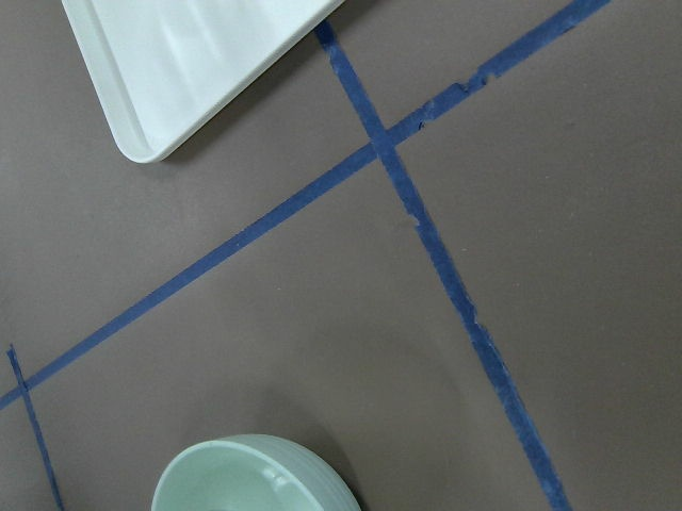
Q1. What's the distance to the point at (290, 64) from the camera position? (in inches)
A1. 11.2 in

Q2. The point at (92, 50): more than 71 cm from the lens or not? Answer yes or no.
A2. no

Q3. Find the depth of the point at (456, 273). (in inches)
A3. 9.6 in

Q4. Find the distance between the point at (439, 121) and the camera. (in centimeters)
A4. 24.4 cm

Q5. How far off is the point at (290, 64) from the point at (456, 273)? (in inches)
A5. 6.0 in

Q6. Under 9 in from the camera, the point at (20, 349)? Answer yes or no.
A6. no

